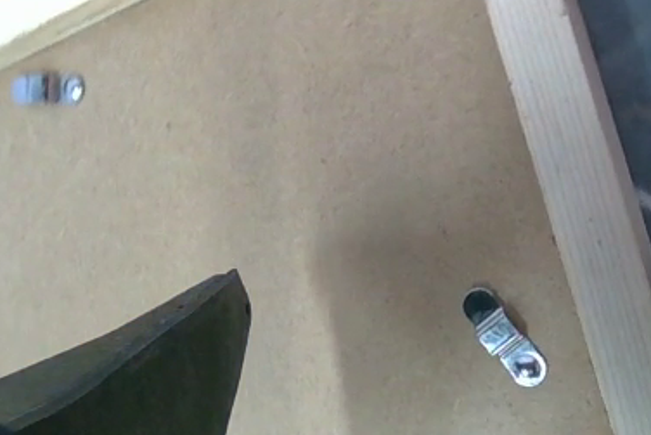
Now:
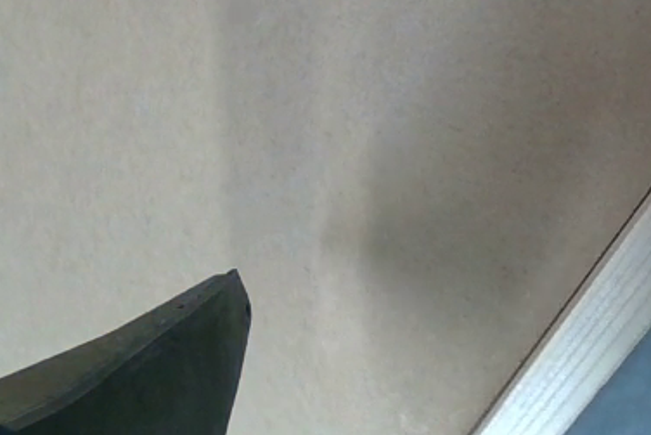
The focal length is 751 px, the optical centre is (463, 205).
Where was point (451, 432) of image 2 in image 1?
out of view
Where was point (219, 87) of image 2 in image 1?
out of view
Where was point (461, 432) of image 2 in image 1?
out of view
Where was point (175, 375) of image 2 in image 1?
on the gripper
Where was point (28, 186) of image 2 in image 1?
out of view
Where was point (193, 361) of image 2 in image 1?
on the gripper
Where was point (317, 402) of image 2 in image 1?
out of view
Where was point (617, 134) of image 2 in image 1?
out of view
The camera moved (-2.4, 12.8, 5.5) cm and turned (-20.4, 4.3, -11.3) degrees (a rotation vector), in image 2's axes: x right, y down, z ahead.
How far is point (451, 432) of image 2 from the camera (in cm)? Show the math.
In image 1: out of view, so can't triangulate
Depth ≈ 18.1 cm
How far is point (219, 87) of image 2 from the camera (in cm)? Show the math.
In image 1: out of view, so can't triangulate
Depth ≈ 17.7 cm
